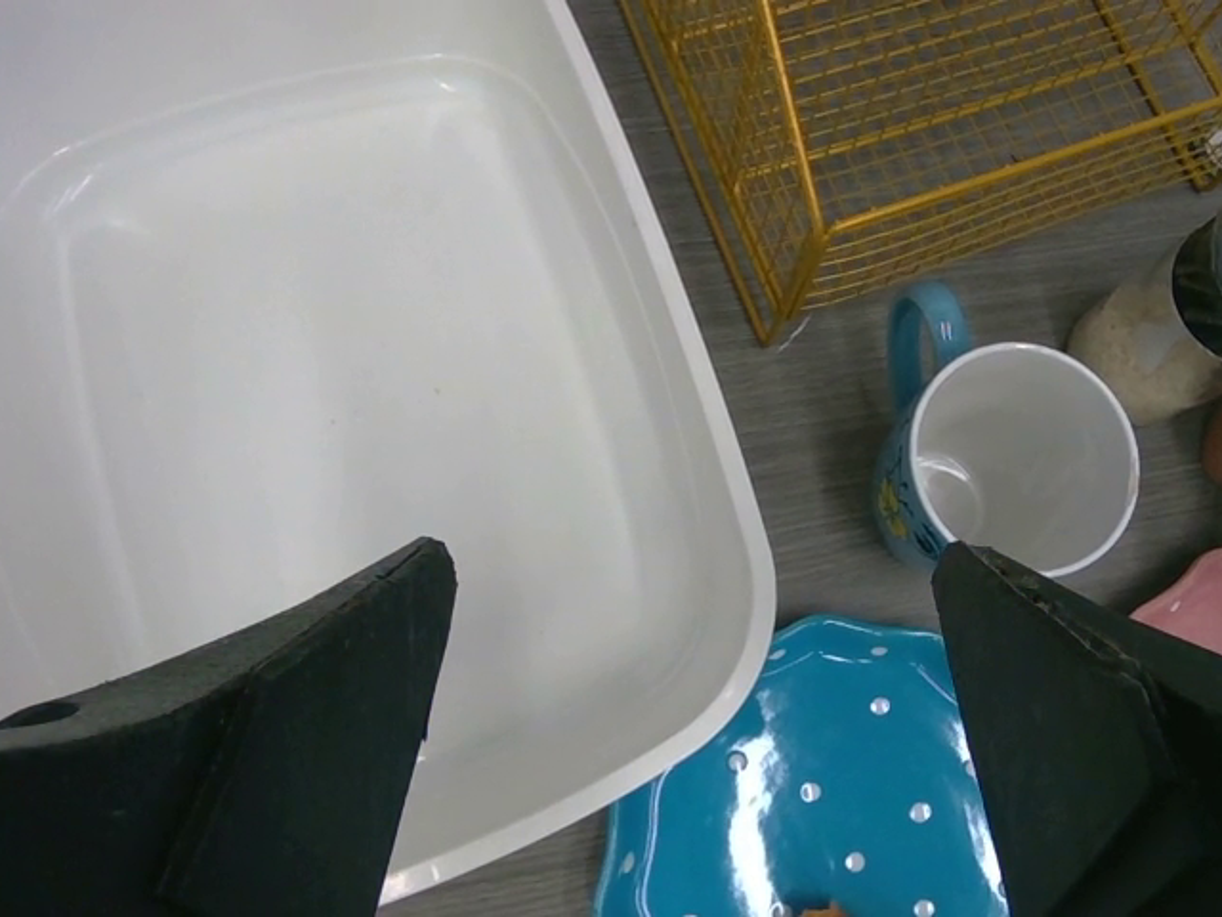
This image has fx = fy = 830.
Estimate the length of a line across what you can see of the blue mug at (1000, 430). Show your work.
True size ≈ 8.3 cm
Edge pixels: (897, 421), (1134, 443)
Apparent size = √((1134 - 897)² + (443 - 421)²) = 238 px
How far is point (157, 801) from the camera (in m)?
0.066
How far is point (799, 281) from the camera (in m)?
0.306
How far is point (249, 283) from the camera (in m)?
0.369
